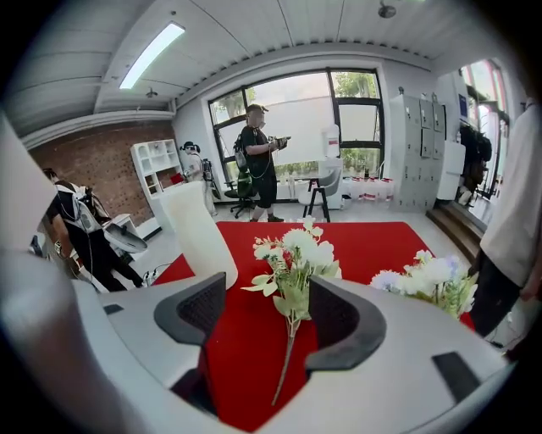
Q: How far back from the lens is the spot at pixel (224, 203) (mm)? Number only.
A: 3257
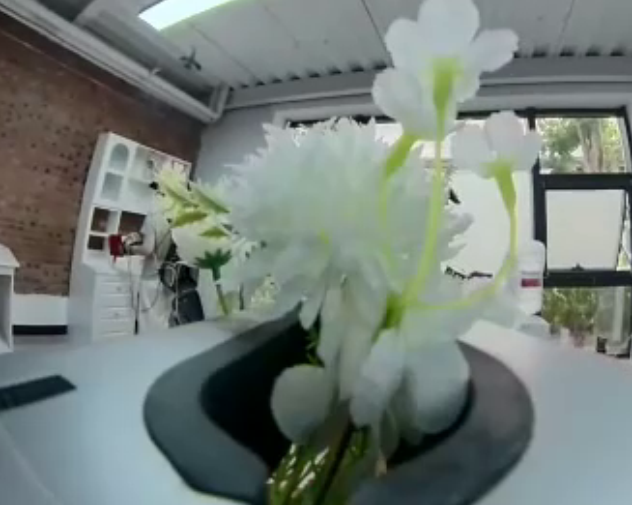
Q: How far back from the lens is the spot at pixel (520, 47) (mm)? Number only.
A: 1598
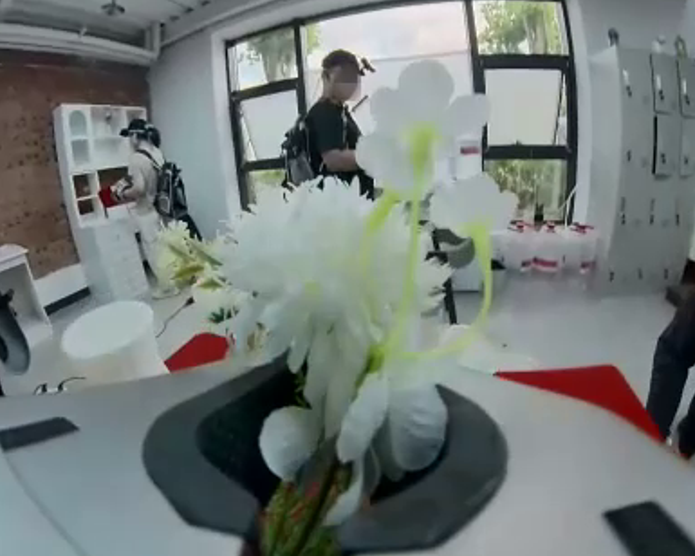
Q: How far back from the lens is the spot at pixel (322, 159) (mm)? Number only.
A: 1186
